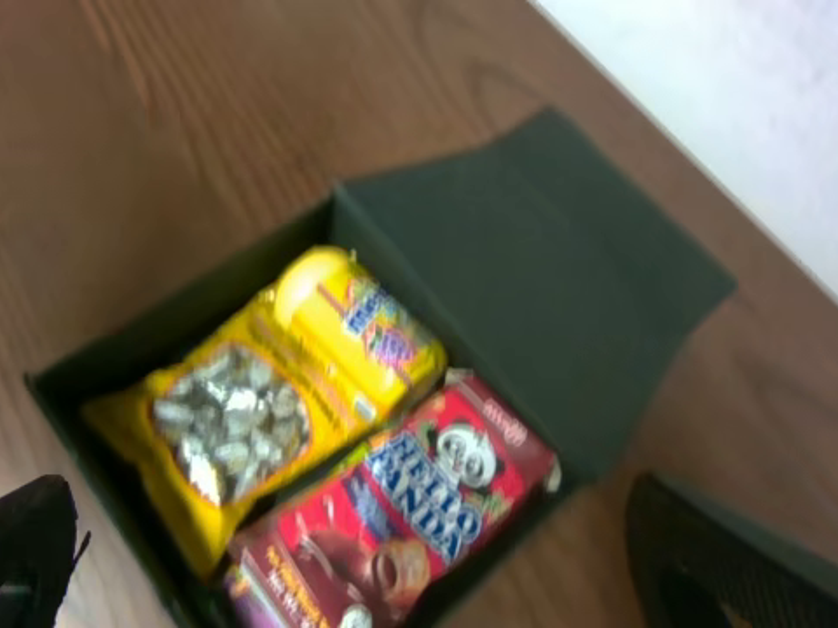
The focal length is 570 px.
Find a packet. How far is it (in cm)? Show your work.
Pixel: (341, 559)
Opposite edges: (349, 468), (430, 581)
Span in the image = sqrt((430 - 349)**2 + (581 - 468)**2) = 139 px
Physical span ~ 5.6 cm
Distance from the camera = focal length * physical span / span in the image = 570 * 5.6 / 139 = 23.0 cm
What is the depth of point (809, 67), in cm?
38.9
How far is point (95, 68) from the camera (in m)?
0.421
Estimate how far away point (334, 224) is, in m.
0.329
